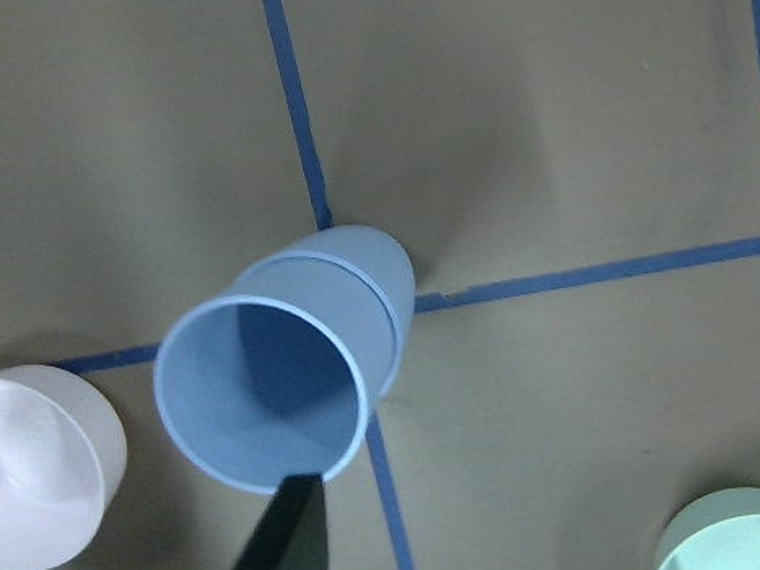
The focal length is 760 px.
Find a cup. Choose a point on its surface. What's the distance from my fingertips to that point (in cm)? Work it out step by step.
Where the fingertips would meet: pixel (550, 487), depth ≈ 16.0 cm
Cup: pixel (48, 442), depth ≈ 45.3 cm
Ahead = object depth − fingertip depth = 45.3 − 16.0 = 29.3 cm
Right of the fingertips ≈ -28.0 cm
Down from the fingertips ≈ 7.9 cm
Straight-line distance = √(ahead² + right² + down²) = √(29.3² + (-28.0)² + 7.9²) = 41.3 cm
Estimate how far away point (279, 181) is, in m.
0.411
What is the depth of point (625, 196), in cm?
40.0
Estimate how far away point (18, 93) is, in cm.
41.0
